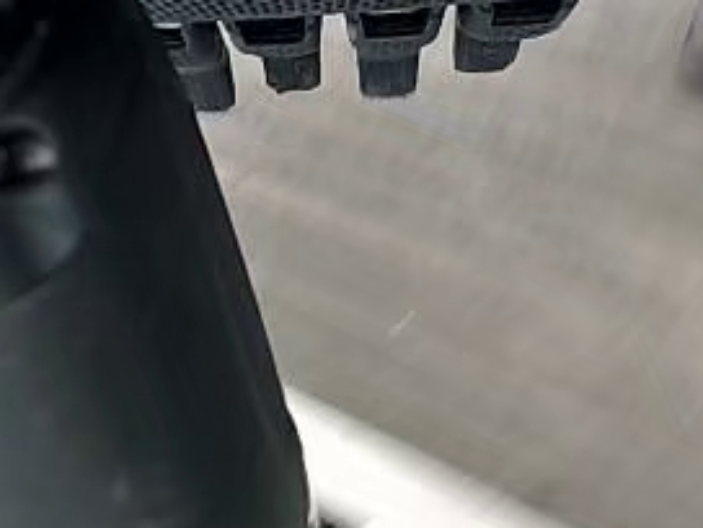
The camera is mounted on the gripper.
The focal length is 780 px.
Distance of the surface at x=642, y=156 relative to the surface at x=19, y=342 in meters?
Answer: 0.608
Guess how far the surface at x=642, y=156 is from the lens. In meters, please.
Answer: 0.605
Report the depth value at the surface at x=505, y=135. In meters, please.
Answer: 0.642
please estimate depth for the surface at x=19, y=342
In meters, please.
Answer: 0.054
